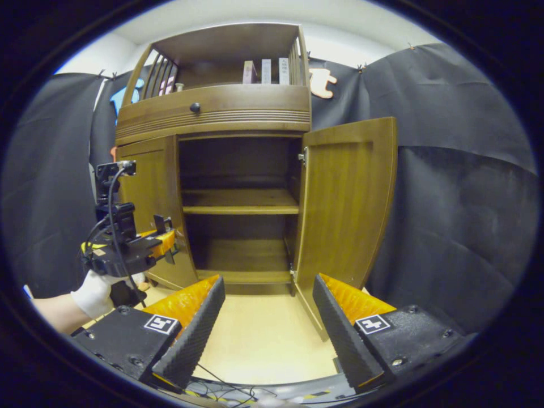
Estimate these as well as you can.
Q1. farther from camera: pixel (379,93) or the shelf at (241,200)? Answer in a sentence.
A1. Between pixel (379,93) and the shelf at (241,200), the more distant from the lens is pixel (379,93).

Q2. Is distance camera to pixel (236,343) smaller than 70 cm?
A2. Yes

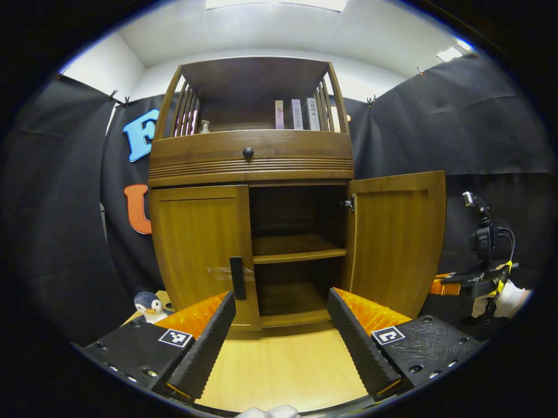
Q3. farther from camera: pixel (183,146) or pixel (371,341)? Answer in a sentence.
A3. Between pixel (183,146) and pixel (371,341), the more distant from the lens is pixel (183,146).

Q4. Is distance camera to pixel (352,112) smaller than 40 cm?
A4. No

